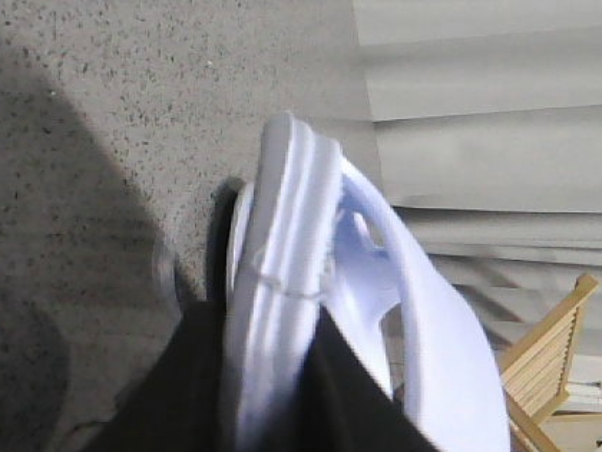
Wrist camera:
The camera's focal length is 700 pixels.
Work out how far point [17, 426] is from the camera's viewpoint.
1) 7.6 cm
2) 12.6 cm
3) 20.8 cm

3)

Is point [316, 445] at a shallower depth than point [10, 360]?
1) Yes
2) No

1)

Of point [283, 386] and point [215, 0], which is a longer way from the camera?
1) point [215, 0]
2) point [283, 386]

1)

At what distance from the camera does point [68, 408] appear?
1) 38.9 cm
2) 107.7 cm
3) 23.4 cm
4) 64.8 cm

3)

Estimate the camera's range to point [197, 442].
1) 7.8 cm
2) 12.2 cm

1)

